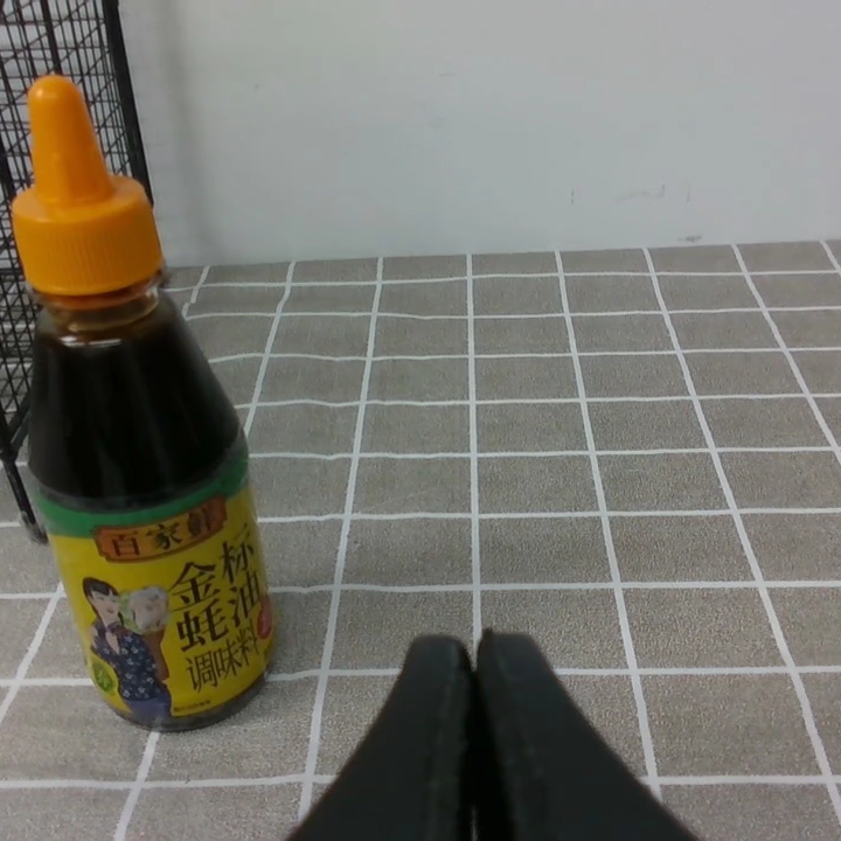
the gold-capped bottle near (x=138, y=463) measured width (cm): 5
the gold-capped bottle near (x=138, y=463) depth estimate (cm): 27
